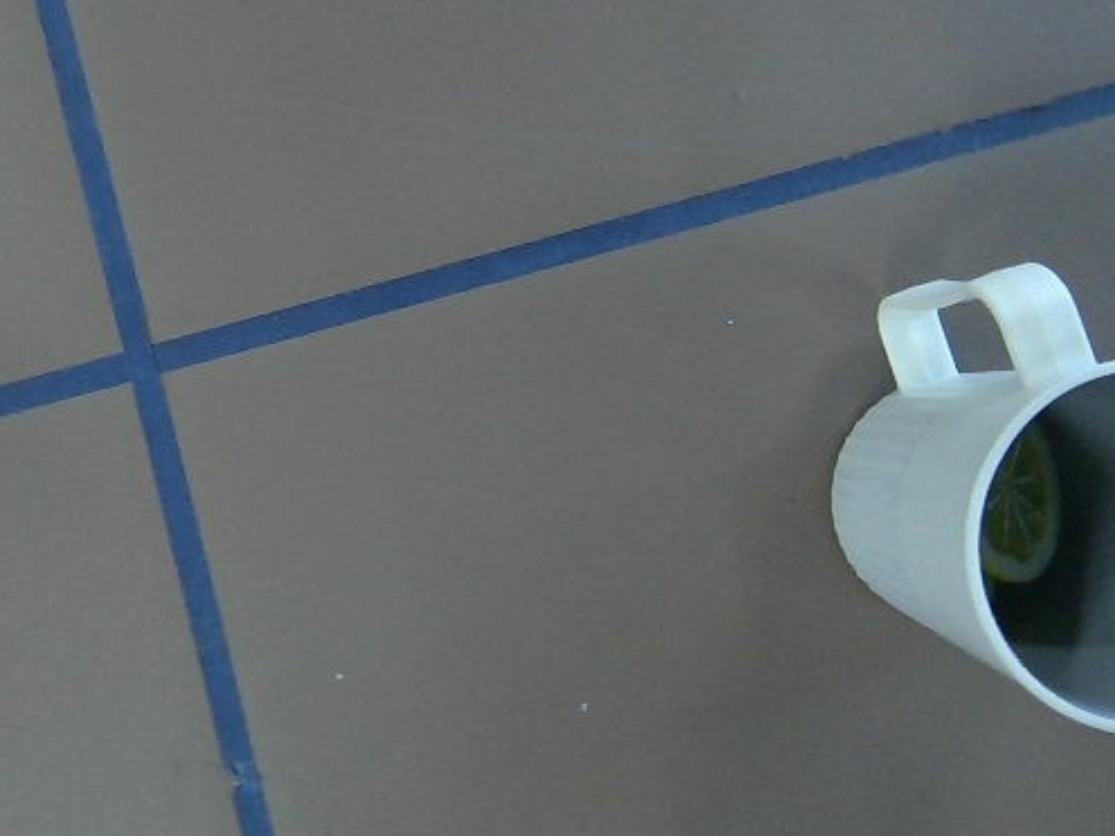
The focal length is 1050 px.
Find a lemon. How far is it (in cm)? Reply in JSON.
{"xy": [1023, 495], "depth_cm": 31.8}
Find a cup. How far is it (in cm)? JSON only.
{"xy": [900, 461], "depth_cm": 28.7}
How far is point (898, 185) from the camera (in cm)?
33.9
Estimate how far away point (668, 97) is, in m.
0.342
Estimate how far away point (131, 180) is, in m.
0.344
